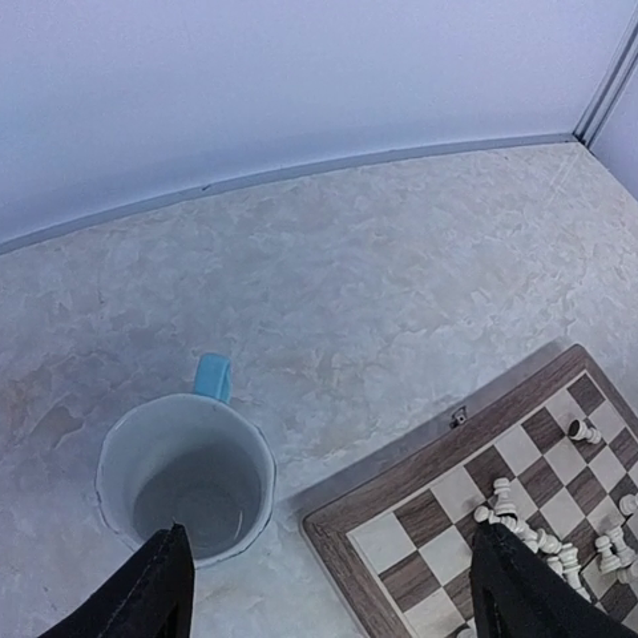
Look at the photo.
Relative to the gripper, the board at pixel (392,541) is on the right.
Moving straight along its axis, the tool tip reaches the level of the board after 11.9 centimetres.
To be in line with the pawn at pixel (632,504), the fingertips should slide 23.5 centimetres to the right.
The pawn at pixel (632,504) lies ahead of the gripper tips, along the gripper axis, by 13.2 centimetres.
